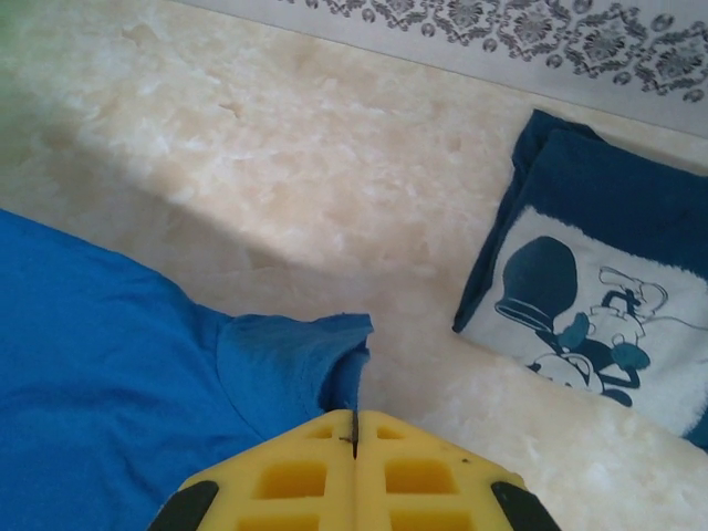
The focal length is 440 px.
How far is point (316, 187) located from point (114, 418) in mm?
256

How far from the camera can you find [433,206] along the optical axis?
394mm

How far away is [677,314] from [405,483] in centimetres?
33.7

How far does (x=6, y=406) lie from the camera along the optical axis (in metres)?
0.342

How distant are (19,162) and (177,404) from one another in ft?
1.004

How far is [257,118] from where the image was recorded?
434mm

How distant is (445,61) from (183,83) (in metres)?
0.271

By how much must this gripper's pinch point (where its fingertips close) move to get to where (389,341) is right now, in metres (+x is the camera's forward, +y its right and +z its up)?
(0.265, 0.029, -0.023)

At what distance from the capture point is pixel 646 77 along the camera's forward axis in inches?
14.59

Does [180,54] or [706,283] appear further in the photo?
[180,54]

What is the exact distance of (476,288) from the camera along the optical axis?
1.170ft

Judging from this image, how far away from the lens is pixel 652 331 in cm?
31.6

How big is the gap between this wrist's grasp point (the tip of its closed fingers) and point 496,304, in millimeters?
267

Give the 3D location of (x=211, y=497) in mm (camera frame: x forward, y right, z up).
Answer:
(60, -20, -32)

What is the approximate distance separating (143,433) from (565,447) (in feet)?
1.063

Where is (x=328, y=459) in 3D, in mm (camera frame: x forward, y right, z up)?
(72, -4, -32)

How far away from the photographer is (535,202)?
1.166ft

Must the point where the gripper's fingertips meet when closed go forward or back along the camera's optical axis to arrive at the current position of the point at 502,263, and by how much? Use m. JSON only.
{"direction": "forward", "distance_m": 0.248}

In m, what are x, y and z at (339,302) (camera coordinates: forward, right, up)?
(0.371, -0.013, -0.027)

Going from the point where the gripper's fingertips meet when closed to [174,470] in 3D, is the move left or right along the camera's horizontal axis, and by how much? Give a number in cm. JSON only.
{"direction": "left", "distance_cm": 13.7}

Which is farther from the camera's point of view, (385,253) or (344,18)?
(344,18)

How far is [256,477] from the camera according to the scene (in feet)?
0.222

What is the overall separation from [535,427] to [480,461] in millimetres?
301

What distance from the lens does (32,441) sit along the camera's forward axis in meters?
0.336

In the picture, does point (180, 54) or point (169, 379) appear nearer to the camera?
point (169, 379)
